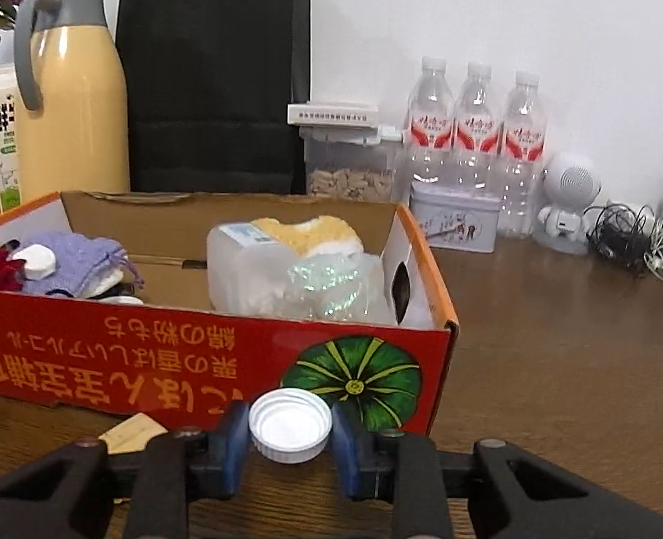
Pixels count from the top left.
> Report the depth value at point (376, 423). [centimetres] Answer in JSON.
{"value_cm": 19.3}
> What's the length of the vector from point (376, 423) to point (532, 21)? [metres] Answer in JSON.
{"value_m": 0.598}
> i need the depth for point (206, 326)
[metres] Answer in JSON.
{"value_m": 0.179}
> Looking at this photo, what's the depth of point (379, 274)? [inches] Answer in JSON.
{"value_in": 9.1}
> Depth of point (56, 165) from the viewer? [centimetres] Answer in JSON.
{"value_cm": 42.5}
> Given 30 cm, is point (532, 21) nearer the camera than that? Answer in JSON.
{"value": false}
